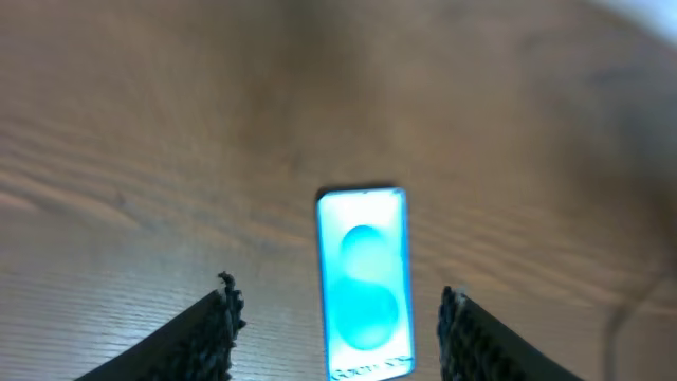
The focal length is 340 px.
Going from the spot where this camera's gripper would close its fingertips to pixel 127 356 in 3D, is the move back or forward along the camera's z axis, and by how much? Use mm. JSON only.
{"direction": "back", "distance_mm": 34}

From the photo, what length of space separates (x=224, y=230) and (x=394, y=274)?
142 millimetres

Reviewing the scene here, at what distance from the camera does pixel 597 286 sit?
1.233ft

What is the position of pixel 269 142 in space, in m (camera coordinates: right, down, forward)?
(-0.056, -0.038, 0.268)

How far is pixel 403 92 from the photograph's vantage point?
307 mm

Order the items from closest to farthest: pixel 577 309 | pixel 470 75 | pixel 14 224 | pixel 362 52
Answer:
pixel 14 224, pixel 362 52, pixel 470 75, pixel 577 309

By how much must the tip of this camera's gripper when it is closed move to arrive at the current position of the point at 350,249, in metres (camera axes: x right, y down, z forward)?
(0.008, 0.014, 0.184)

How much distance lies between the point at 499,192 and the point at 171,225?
0.962ft

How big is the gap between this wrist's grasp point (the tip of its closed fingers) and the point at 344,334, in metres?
0.197

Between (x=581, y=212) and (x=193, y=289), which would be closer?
(x=193, y=289)

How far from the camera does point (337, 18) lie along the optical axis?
0.951 feet

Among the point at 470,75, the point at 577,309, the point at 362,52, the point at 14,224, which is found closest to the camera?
the point at 14,224

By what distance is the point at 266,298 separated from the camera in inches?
10.34

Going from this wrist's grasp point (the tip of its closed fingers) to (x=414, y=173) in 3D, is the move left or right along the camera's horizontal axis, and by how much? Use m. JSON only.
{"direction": "right", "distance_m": 0.066}

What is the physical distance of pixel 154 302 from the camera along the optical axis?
238 mm

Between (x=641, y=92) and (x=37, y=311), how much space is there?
624 millimetres

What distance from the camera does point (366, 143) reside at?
0.965 ft

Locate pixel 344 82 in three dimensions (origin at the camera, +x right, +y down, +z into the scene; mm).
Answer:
(2, -92, 290)

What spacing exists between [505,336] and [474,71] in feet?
1.035

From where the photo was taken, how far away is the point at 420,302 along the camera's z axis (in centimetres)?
30.5

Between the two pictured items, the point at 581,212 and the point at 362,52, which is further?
the point at 581,212

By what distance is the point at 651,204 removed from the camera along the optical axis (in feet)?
1.348

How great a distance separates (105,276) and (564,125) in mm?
444

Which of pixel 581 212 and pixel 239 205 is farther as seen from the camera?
pixel 581 212

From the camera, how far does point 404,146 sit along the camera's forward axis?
1.003 feet

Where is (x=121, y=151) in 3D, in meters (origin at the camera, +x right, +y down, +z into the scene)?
(-0.152, -0.027, 0.235)

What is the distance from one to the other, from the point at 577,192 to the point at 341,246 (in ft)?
0.910
